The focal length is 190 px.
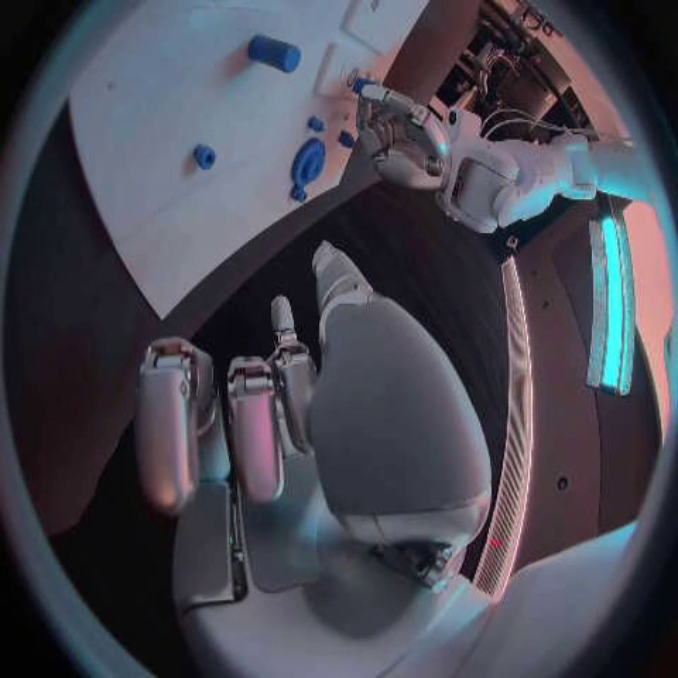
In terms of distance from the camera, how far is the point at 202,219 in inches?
5.68

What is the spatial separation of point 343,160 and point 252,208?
0.730ft

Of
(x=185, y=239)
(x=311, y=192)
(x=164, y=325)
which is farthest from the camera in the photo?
(x=311, y=192)

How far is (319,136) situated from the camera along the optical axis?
20.6cm

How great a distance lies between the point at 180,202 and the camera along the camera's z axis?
108 mm

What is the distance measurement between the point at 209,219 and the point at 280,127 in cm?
10.4

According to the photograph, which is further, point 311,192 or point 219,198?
point 311,192

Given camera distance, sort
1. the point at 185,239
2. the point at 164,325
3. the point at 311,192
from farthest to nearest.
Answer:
the point at 311,192 > the point at 164,325 > the point at 185,239

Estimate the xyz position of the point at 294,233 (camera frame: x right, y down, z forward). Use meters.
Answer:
(-0.081, -0.180, 0.380)

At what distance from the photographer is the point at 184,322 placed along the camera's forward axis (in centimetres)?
22.3

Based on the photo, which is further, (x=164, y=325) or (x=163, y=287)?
(x=164, y=325)

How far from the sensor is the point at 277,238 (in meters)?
0.331

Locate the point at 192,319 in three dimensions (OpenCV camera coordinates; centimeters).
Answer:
(-20.8, -2.2, 23.9)

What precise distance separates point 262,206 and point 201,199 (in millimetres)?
102

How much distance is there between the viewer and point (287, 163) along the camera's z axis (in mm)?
197

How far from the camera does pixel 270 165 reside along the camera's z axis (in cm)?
17.7

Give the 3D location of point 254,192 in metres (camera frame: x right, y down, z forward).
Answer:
(-0.091, -0.137, 0.188)

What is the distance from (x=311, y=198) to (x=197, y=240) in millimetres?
234

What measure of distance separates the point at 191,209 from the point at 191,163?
0.126 ft

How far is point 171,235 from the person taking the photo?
120mm

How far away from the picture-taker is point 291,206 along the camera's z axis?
28.4 centimetres

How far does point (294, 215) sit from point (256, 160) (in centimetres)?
17.8
